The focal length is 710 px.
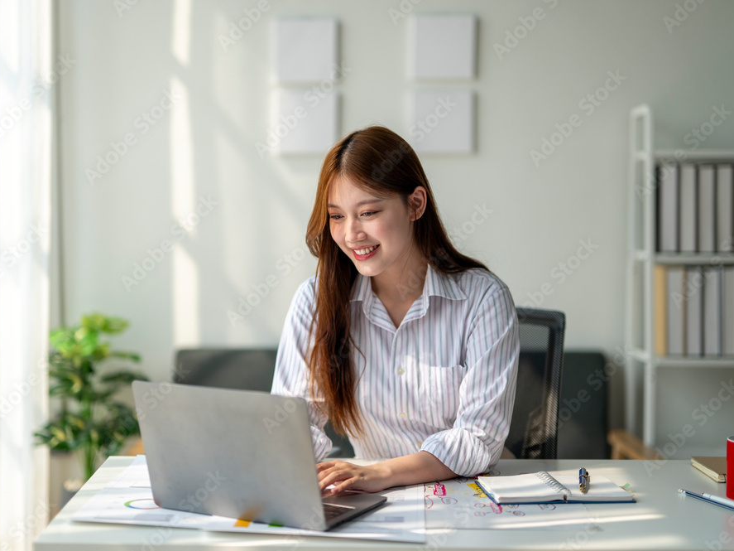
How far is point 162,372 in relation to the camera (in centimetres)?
276

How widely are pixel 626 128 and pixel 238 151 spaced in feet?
4.80

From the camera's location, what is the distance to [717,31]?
2.68 meters

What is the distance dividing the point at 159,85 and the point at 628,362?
2073 mm

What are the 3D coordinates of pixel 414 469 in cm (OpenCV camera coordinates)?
(8, 34, 126)

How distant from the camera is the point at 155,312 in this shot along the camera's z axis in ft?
9.02

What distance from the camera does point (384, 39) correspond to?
105 inches

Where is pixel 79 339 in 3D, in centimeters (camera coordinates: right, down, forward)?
(-103, 23, 253)

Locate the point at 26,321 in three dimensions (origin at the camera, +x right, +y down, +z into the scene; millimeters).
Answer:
(-1133, 151, 2352)

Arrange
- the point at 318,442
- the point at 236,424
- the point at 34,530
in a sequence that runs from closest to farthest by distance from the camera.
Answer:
the point at 236,424, the point at 318,442, the point at 34,530

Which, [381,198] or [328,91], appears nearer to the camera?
[381,198]

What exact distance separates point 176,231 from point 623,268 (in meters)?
1.71

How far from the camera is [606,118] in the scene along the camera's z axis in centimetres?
270

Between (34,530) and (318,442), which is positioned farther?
(34,530)

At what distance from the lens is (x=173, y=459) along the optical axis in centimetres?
107

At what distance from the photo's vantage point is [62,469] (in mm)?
2773

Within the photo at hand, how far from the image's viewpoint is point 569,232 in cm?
273

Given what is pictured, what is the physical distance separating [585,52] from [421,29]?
62 cm

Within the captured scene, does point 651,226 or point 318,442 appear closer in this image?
point 318,442

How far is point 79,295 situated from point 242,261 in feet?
2.12

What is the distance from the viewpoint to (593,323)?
275cm

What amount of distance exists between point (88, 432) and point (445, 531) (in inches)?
72.2

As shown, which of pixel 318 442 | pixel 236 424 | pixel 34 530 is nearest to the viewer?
pixel 236 424
